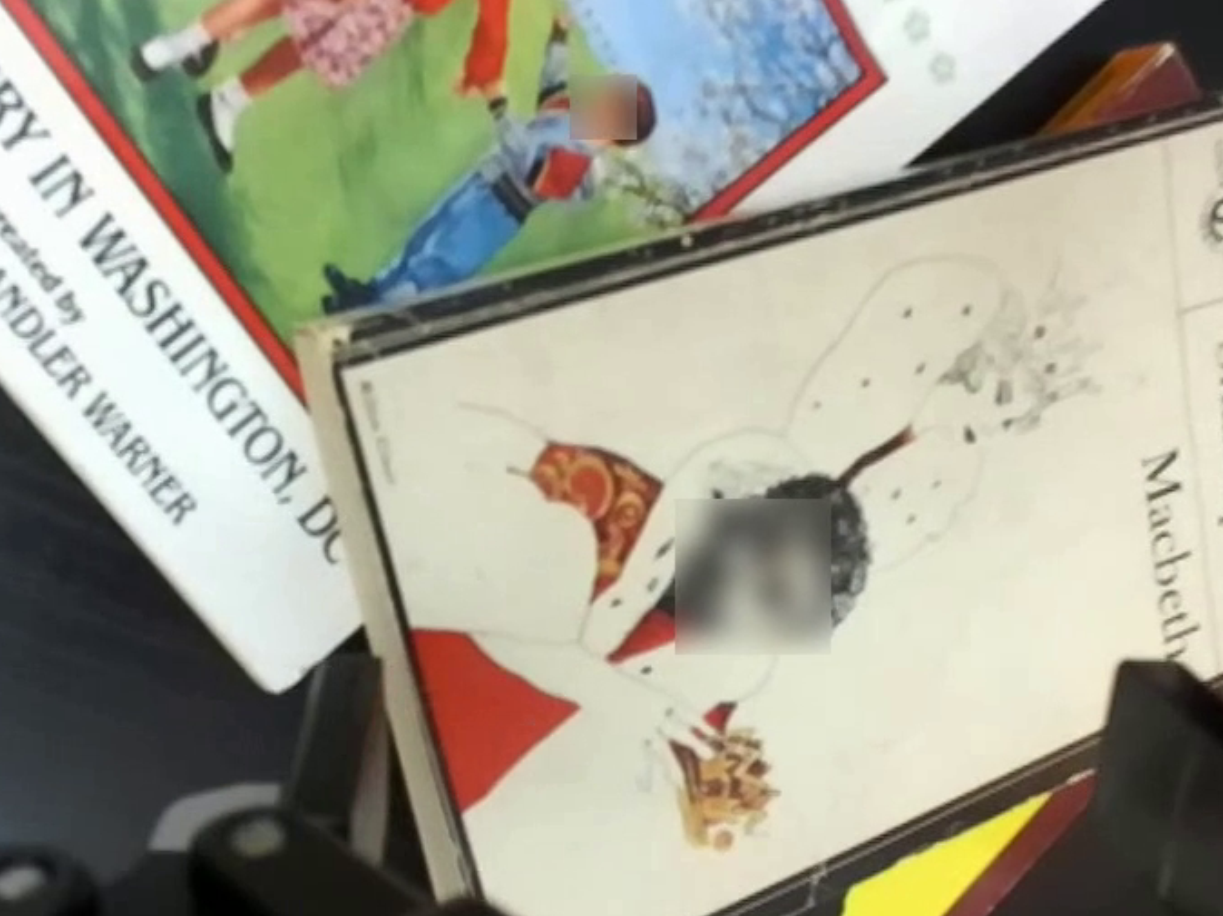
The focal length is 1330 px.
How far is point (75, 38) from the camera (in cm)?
17.0
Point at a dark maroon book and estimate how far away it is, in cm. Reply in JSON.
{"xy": [926, 902], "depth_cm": 25.3}
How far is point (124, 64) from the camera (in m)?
0.17
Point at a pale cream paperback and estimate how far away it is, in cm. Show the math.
Pixel: (822, 530)
Endpoints: (794, 210), (947, 821)
Apparent span = √((947 − 794)² + (821 − 210)²) = 630 px
Real span ≈ 10.5 cm
Distance = focal length × real span ÷ apparent span = 1330 × 10.5 ÷ 630 = 22.2 cm
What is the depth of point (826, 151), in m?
0.21
